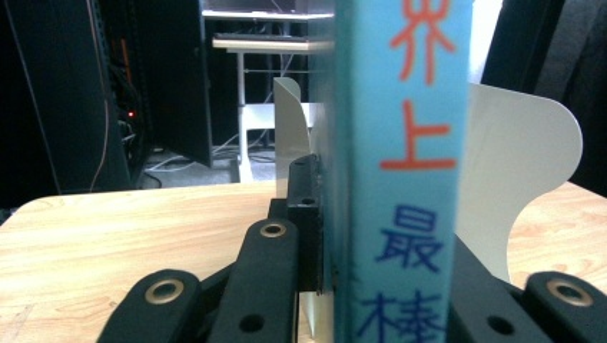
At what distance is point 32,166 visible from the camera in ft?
3.65

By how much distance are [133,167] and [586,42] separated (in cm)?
203.4

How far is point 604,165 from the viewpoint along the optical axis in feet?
3.71

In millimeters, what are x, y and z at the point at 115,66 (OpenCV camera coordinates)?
(-993, -558, 1628)

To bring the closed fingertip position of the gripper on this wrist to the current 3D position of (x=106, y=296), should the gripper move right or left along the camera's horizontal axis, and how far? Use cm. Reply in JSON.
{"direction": "left", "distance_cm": 17.6}

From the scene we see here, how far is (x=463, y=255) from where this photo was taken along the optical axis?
68 millimetres

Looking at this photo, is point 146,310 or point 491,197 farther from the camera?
point 491,197

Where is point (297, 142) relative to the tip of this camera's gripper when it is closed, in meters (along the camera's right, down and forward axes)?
(-0.014, -0.028, 0.103)

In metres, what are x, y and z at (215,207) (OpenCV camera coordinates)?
(-0.111, 0.045, 0.392)

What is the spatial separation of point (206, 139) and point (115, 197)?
123.4 centimetres

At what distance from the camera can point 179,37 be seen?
4.830ft

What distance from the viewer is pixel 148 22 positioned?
159.4 centimetres

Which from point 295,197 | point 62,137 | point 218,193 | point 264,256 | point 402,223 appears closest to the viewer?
point 402,223

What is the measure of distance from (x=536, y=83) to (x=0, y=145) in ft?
6.59

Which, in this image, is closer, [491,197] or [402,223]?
[402,223]

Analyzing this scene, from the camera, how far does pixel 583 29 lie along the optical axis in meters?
1.16

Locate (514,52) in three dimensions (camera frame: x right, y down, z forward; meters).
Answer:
(0.827, -0.471, 1.208)

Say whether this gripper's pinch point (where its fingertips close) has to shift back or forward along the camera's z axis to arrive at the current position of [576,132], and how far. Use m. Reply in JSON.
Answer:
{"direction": "forward", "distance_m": 0.113}

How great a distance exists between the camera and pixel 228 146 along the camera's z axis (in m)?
2.03

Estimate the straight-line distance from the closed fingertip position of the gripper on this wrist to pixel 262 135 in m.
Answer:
2.08

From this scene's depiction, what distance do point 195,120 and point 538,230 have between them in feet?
5.02

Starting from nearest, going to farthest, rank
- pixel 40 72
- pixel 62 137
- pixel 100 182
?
pixel 40 72, pixel 62 137, pixel 100 182

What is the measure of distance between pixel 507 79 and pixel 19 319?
5.060 feet

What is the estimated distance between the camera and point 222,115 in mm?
1941

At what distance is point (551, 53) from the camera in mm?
1225

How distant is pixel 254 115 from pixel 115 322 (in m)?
1.80

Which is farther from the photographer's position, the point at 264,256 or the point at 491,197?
the point at 491,197
